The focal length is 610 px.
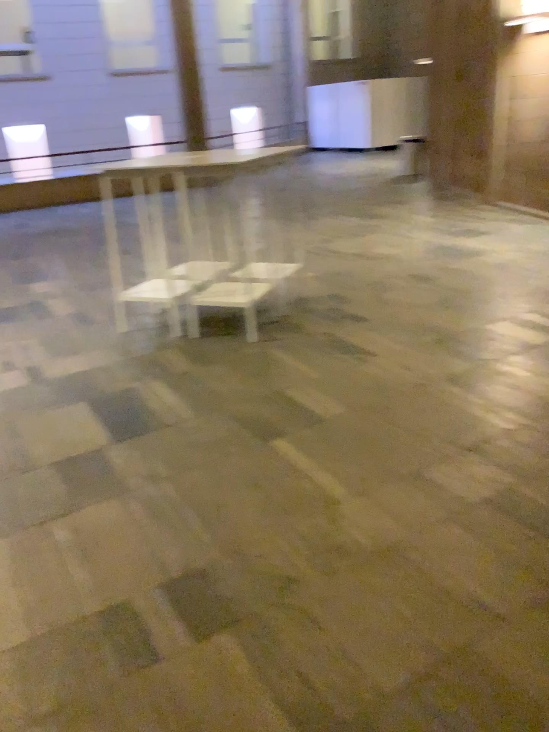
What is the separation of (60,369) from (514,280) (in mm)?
3550

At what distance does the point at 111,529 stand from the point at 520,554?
4.94 feet

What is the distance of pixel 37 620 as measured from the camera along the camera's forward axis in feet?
6.43

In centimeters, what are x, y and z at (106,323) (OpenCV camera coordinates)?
(-133, -28, 482)

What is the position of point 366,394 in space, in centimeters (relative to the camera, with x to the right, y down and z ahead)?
(50, 20, 331)

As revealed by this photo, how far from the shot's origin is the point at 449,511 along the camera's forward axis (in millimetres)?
2328

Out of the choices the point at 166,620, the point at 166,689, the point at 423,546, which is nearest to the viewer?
the point at 166,689

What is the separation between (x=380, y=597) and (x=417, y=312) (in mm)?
2835

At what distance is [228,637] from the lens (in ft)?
6.04

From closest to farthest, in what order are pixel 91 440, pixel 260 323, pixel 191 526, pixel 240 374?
pixel 191 526
pixel 91 440
pixel 240 374
pixel 260 323

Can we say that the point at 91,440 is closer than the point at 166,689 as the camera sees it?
No

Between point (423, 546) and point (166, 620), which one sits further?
point (423, 546)

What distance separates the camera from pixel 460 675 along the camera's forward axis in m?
1.66

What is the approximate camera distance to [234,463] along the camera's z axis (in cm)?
277

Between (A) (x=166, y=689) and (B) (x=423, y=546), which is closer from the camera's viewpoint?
(A) (x=166, y=689)

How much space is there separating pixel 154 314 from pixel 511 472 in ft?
10.4

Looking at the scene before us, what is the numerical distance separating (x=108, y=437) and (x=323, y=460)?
43.3 inches

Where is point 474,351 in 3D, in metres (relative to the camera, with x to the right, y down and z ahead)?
(1.24, -0.04, 3.75)

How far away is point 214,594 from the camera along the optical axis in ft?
6.61

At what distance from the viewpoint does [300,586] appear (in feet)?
6.64

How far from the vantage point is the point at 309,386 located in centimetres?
347

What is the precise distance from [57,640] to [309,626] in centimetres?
78

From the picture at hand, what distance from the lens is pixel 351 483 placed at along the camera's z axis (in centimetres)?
255
